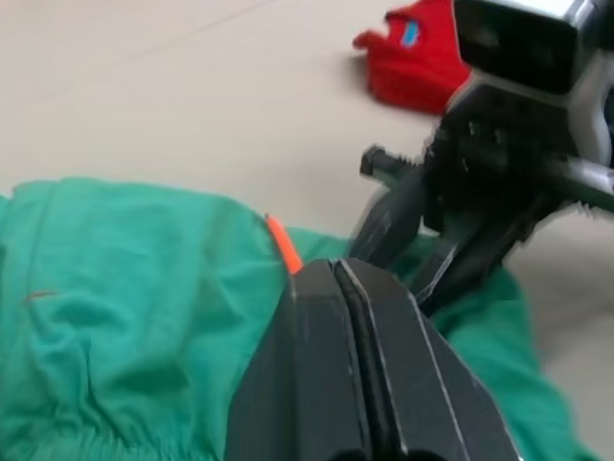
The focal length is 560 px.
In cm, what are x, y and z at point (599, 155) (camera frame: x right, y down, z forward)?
(11.0, -2.8, 21.7)

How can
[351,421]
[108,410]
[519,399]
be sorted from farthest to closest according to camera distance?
[519,399] > [108,410] > [351,421]

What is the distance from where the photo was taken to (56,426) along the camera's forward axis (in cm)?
14.8

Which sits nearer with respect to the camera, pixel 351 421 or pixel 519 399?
pixel 351 421

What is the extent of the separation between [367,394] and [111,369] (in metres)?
0.121

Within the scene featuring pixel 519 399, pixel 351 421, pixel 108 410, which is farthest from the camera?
pixel 519 399

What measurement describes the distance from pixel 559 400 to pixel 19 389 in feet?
0.646

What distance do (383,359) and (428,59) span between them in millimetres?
400

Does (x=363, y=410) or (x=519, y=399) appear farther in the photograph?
(x=519, y=399)

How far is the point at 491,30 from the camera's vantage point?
182 millimetres

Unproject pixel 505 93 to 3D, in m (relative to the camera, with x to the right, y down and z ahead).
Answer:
(0.072, -0.050, 0.207)

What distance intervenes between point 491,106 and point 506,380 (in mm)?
105

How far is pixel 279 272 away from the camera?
24.1 cm

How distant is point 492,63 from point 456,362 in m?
0.154

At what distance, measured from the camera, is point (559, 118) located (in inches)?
7.95

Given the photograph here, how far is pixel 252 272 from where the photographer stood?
0.235m

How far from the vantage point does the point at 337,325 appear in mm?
72

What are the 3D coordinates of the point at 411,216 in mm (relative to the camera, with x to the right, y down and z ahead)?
(41, -5, 224)

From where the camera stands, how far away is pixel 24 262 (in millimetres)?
200

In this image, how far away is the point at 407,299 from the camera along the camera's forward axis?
7.7 centimetres

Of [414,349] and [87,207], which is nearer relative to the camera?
[414,349]

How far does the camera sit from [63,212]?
0.743ft
